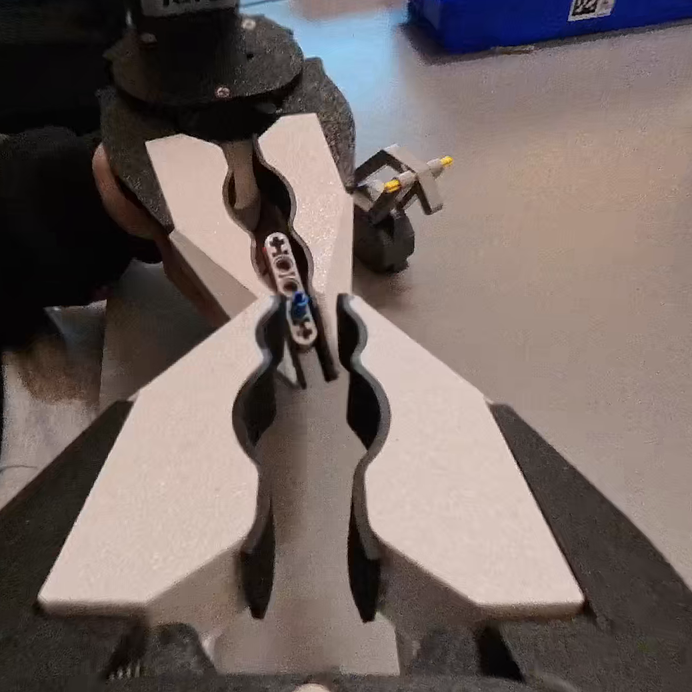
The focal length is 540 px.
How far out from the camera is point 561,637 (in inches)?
2.44

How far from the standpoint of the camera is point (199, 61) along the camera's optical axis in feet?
0.657

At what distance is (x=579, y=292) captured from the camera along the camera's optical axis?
0.297 meters

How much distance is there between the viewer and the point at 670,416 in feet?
0.793

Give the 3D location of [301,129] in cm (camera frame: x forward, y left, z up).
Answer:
(19.6, 1.7, 8.0)

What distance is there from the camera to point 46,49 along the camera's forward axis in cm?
110.8

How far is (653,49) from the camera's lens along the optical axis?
19.77 inches

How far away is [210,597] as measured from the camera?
68 millimetres

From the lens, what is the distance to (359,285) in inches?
12.29

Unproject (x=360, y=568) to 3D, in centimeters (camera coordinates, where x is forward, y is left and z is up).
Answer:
(19.2, -0.4, -7.9)

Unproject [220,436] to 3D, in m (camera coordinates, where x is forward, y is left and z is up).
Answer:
(0.085, 0.021, -0.014)

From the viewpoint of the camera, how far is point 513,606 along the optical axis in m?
0.065
